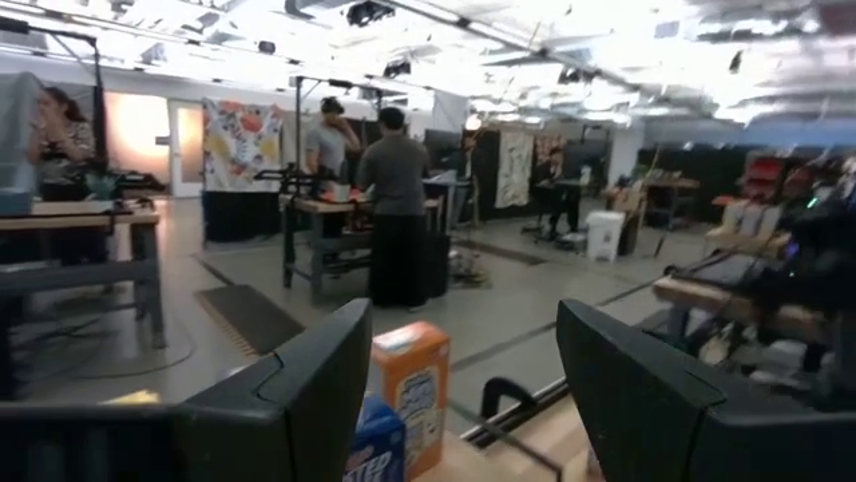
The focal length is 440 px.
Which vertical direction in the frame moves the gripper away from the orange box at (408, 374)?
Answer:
up
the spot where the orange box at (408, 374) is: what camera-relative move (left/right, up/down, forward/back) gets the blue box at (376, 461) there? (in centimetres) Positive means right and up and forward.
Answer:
1.3, 2.0, 9.9
